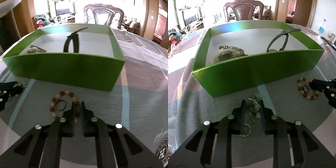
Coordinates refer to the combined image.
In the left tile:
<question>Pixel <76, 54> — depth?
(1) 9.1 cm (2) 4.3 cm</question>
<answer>1</answer>
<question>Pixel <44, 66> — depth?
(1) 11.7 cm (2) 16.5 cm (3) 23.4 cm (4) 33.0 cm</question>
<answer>1</answer>
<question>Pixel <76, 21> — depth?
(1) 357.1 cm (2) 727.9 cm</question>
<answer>1</answer>
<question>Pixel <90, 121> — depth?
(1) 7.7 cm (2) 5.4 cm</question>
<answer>1</answer>
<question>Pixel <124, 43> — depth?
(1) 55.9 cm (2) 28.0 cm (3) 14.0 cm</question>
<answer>2</answer>
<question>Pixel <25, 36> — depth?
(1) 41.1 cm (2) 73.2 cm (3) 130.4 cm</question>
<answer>1</answer>
